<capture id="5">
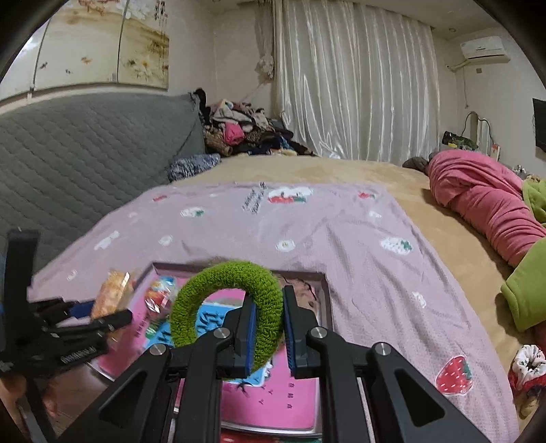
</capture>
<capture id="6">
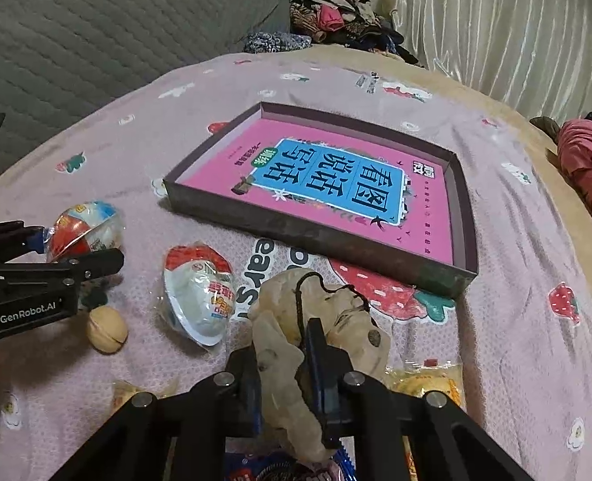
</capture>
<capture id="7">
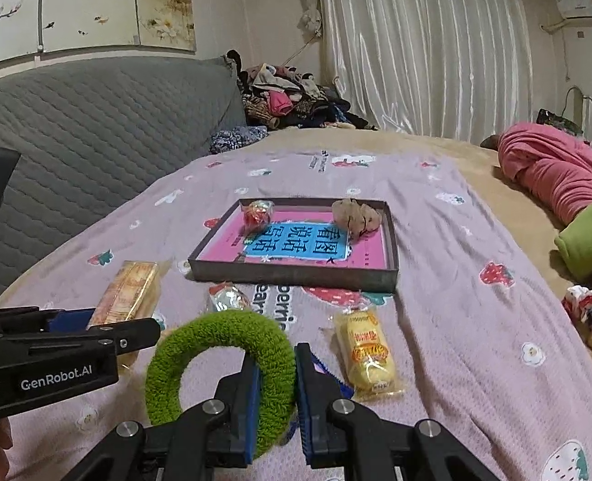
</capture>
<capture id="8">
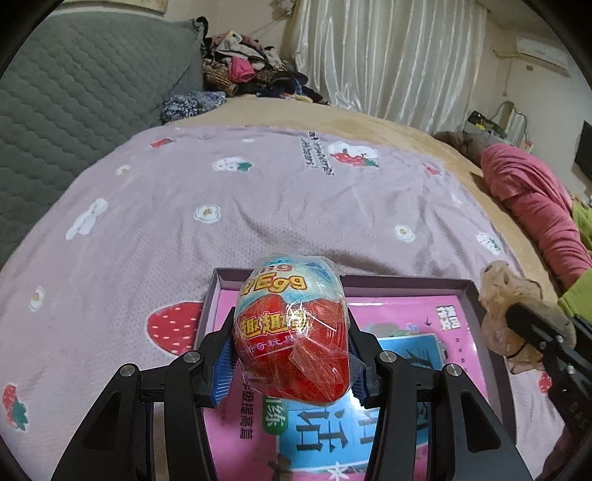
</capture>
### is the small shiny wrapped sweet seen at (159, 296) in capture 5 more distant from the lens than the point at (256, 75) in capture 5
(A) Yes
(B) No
(B) No

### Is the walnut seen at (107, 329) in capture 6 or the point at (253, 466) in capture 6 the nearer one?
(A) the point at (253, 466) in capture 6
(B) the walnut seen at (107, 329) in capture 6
(A) the point at (253, 466) in capture 6

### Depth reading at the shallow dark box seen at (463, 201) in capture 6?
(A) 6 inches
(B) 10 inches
(B) 10 inches

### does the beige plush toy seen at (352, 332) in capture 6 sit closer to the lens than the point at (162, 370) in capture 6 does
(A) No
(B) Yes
(B) Yes

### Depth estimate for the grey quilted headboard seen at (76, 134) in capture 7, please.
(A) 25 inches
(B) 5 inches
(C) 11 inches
(A) 25 inches

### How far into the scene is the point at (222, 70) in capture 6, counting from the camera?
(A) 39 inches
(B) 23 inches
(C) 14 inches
(B) 23 inches

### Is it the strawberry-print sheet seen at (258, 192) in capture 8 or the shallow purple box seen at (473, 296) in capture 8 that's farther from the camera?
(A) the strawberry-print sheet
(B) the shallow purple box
(A) the strawberry-print sheet

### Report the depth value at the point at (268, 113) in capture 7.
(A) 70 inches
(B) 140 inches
(A) 70 inches

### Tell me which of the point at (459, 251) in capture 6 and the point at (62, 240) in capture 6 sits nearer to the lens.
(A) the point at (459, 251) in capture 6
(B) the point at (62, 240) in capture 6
(B) the point at (62, 240) in capture 6

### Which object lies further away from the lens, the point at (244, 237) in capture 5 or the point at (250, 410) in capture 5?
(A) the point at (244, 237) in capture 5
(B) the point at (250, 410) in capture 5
(A) the point at (244, 237) in capture 5

